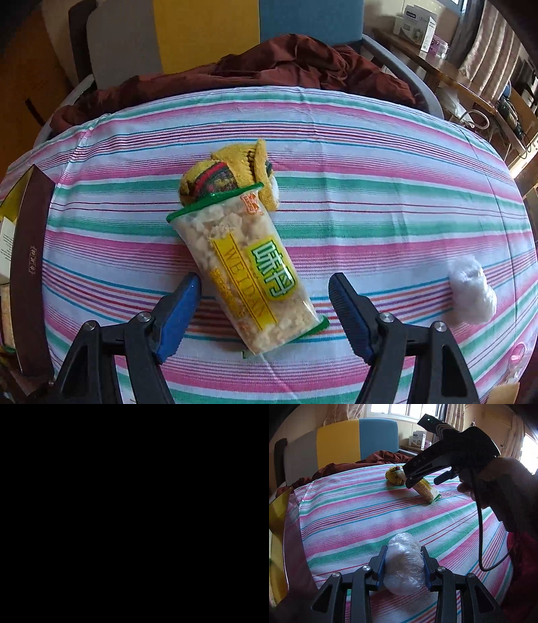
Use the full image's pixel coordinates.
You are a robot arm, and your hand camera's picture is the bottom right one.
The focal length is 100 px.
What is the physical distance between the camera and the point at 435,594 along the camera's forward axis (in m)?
0.090

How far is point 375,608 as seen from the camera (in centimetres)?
7.4

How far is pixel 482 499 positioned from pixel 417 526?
0.107m

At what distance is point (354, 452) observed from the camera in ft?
2.132

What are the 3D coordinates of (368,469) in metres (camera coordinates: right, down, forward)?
(-0.129, -0.194, 0.331)

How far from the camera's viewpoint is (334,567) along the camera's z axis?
0.095 metres

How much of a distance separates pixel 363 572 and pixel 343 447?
93.2 cm

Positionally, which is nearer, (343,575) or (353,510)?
(343,575)

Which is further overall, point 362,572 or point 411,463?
point 411,463

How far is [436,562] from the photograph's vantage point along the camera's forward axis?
86mm

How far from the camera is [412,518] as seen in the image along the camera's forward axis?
173 millimetres

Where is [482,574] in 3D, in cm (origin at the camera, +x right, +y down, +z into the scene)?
(11.8, 7.9, 10.3)

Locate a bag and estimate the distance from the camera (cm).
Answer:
(405, 564), 8.6 cm

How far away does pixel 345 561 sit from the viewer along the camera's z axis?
0.104 metres

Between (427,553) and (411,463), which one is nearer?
(427,553)

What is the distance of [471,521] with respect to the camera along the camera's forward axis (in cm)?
18.9

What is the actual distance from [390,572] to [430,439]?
5.901ft

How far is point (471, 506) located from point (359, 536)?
27.9cm
